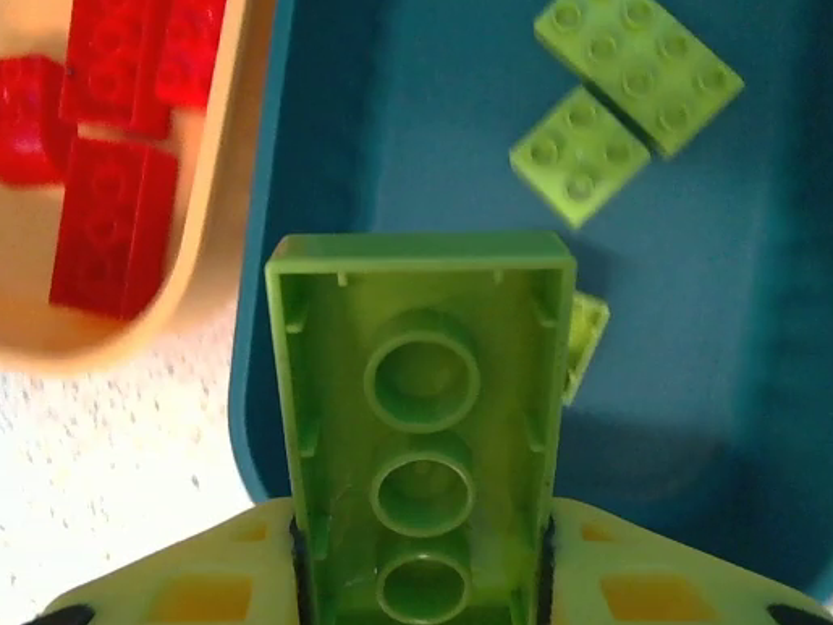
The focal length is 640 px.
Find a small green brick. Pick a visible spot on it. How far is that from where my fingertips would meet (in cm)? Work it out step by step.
Where the fingertips would meet: pixel (425, 536), depth ~ 9.3 cm
Small green brick: pixel (613, 36), depth ~ 20.5 cm
Forward = object depth - fingertip depth = 20.5 - 9.3 = 11.2 cm
Right of the fingertips ~ 6.3 cm
Down from the fingertips ~ -12.1 cm
Total distance = sqrt(forward**2 + right**2 + down**2) = sqrt(11.2**2 + 6.3**2 + (-12.1)**2) = 17.7 cm
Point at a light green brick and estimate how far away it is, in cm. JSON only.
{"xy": [587, 323], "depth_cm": 19.5}
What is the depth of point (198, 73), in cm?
22.4
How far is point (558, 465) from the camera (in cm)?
21.7
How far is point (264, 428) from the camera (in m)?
0.180
